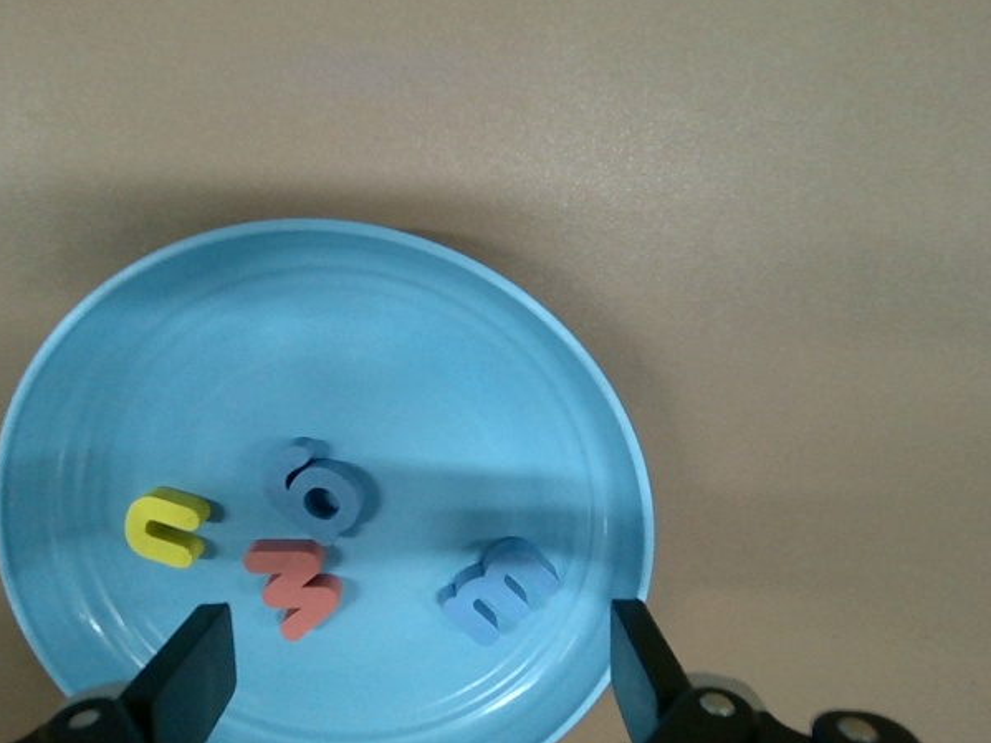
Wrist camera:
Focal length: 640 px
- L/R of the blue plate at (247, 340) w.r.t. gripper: Left.
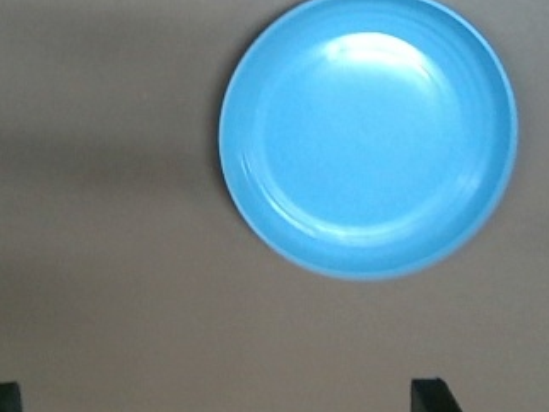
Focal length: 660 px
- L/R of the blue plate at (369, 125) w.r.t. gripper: Right.
